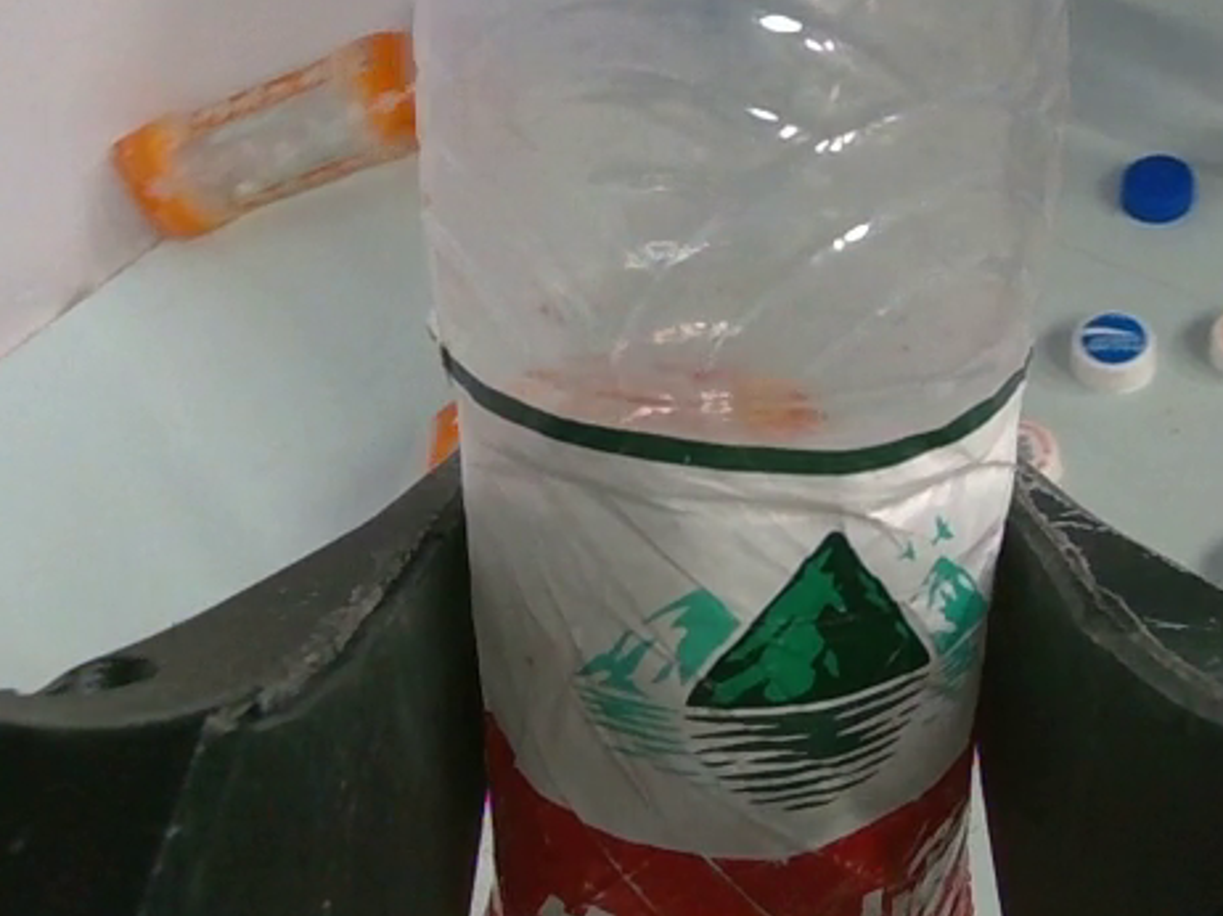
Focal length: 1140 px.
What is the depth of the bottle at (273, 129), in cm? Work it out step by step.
True span ~ 5.8 cm
Edges: (257, 88), (298, 191)
Apparent span = sqrt((298 - 257)**2 + (191 - 88)**2) = 111 px
Distance = focal length * true span / apparent span = 1140 * 5.8 / 111 = 59.6 cm
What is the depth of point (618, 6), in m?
0.079
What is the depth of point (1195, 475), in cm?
39.8
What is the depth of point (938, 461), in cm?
9.0
